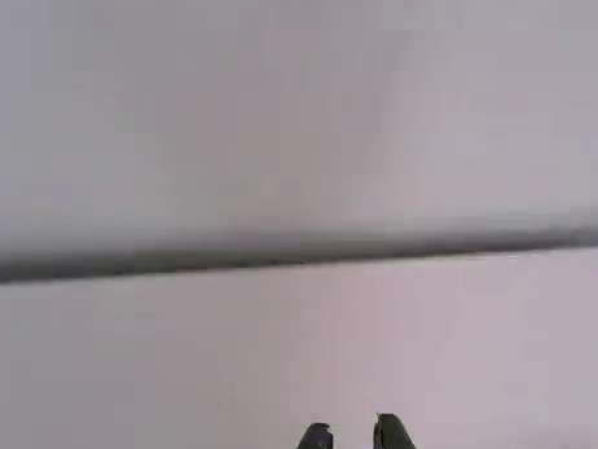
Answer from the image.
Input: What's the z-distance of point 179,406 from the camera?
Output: 26.5 cm
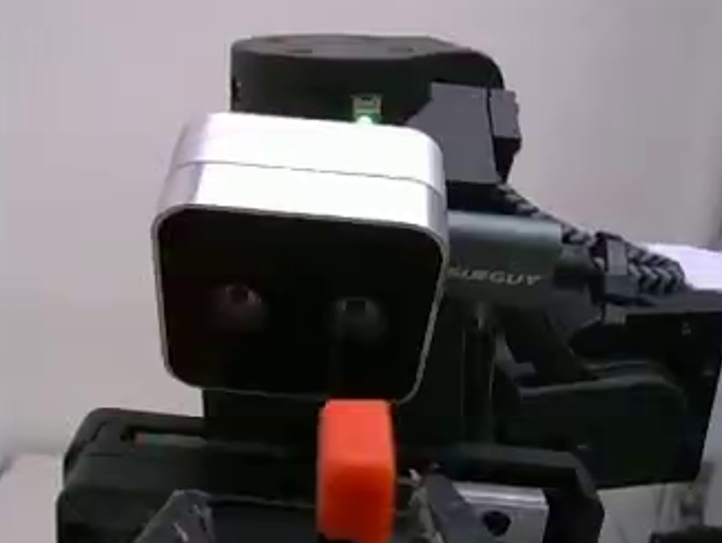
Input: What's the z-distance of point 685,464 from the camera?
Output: 27.0 cm
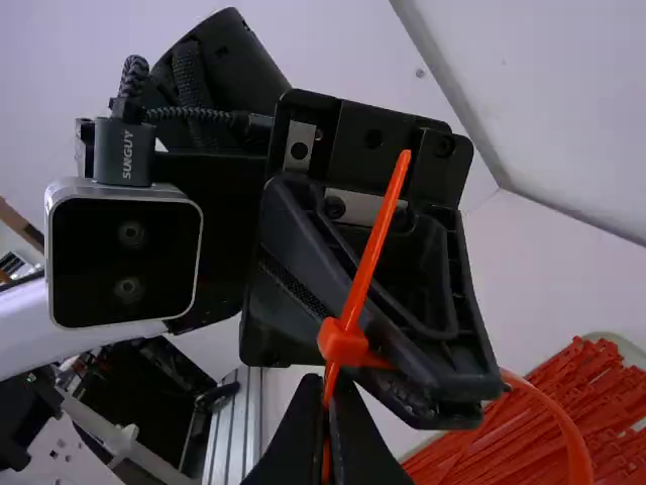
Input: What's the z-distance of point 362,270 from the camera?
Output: 8.5 cm
